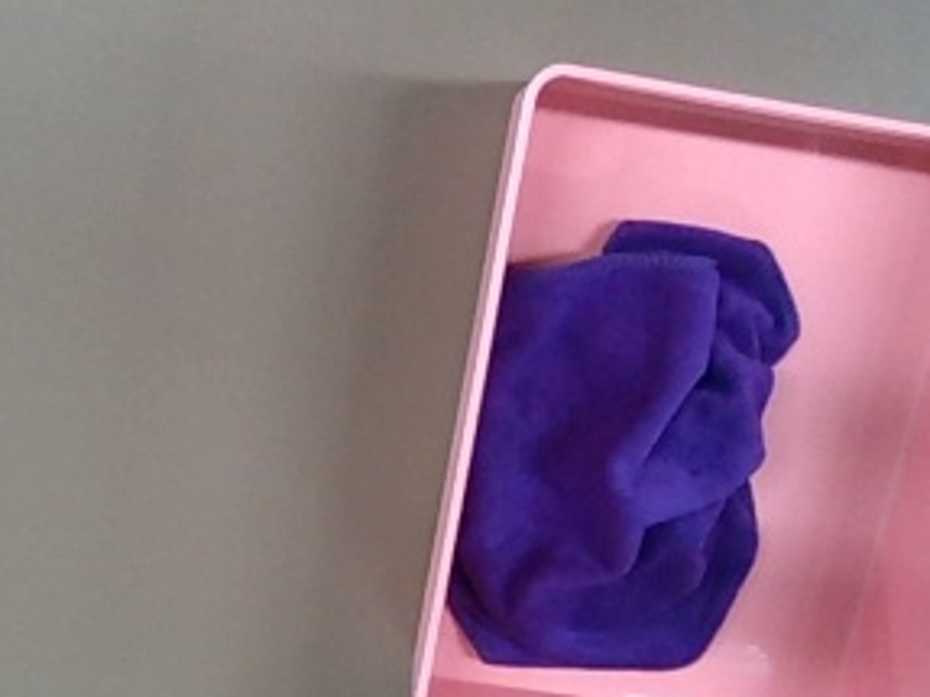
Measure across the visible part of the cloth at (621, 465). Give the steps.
Physical span ≈ 22.6 cm
Edge pixels: (586, 666), (664, 225)
Span in the image = sqrt((664 - 586)^2 + (666 - 225)^2) = 448 px
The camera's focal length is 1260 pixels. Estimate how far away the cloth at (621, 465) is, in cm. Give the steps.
Distance from the camera = focal length * physical span / span in the image = 1260 * 22.6 / 448 = 63.6 cm
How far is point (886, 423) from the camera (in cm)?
61.8
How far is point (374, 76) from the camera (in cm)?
56.9
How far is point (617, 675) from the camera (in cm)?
65.7
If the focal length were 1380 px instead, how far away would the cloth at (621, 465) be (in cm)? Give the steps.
Distance from the camera = focal length * physical span / span in the image = 1380 * 22.6 / 448 = 69.6 cm
